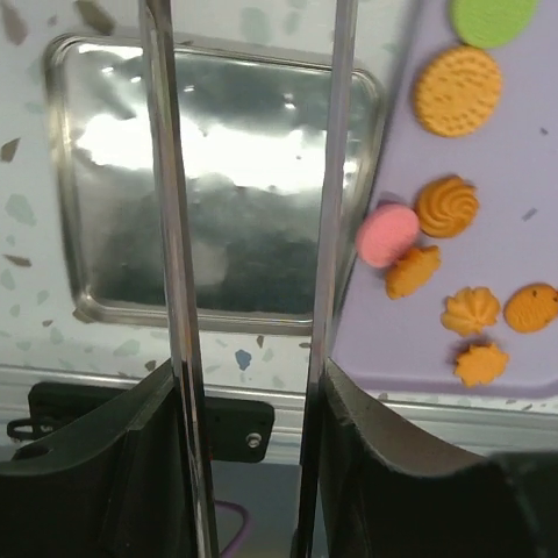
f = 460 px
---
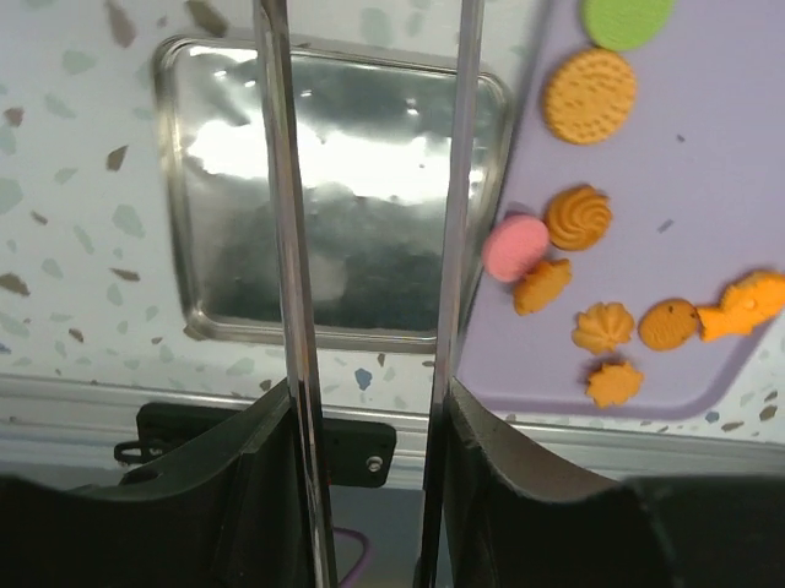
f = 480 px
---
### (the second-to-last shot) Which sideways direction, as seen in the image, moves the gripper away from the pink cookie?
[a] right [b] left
b

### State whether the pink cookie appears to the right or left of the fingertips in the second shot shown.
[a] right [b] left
a

